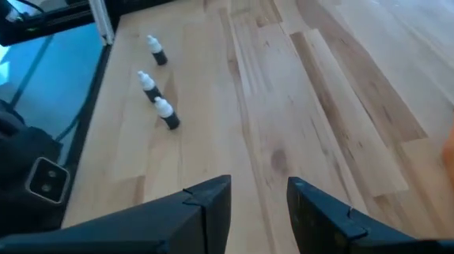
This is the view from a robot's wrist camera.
<question>Left or right: where is the white cap at <164, 107> relative to the jaws?</question>
<answer>Left</answer>
<question>how far do I still have to push forward to be even with the white cap at <164, 107></question>
<answer>8.2 inches</answer>
